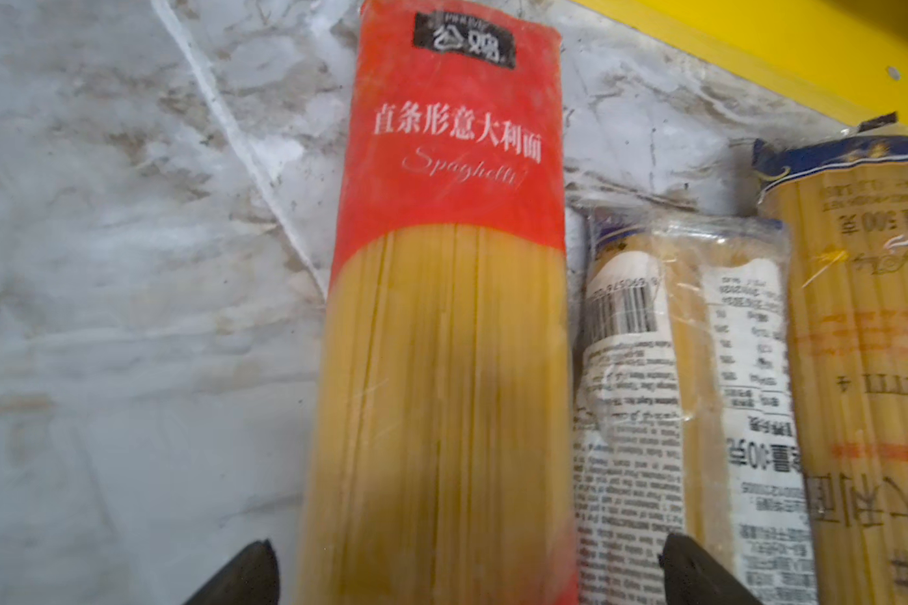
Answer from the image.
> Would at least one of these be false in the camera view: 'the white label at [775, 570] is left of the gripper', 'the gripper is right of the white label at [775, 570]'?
Yes
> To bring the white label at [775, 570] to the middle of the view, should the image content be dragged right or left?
Left
